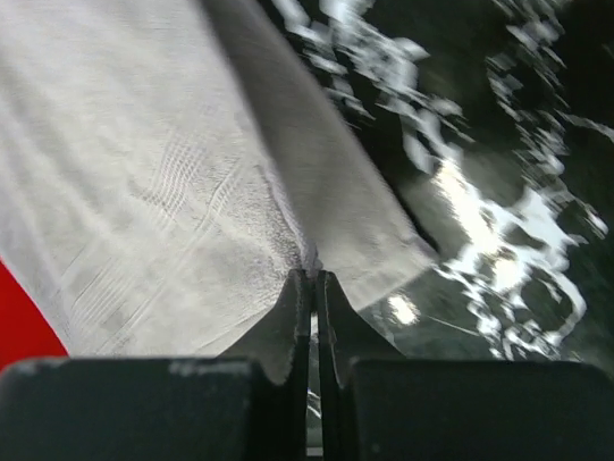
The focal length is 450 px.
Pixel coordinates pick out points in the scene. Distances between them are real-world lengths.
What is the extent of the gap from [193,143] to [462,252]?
0.144m

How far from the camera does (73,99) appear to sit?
26.1 centimetres

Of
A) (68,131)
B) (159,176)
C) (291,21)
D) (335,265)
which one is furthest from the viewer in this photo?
(68,131)

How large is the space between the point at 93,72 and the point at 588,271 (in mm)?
262

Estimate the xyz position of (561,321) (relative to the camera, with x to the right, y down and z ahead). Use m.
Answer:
(0.110, 0.039, 0.188)

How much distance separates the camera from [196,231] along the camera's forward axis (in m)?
0.254

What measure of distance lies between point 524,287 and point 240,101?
0.505 feet

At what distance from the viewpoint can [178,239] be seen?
0.865 feet

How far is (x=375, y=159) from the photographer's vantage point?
0.197 m

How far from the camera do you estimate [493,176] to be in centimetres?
17.3

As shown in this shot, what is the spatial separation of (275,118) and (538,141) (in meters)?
0.113

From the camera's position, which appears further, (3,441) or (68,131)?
(68,131)

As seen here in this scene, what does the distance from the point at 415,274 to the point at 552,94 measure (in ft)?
0.327

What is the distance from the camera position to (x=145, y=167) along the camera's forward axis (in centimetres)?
25.4

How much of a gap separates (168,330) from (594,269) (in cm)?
24.7

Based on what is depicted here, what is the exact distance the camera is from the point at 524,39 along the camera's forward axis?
145 mm

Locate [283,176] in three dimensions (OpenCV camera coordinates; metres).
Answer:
(-0.011, -0.026, 0.216)

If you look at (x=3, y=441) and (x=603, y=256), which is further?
(x=603, y=256)

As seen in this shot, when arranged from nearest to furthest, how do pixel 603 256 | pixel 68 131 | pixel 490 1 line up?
1. pixel 490 1
2. pixel 603 256
3. pixel 68 131

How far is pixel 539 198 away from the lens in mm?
168

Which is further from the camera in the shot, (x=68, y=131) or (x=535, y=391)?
(x=68, y=131)

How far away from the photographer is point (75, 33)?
0.240 metres

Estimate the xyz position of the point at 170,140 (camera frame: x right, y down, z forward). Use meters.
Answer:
(-0.072, -0.048, 0.238)
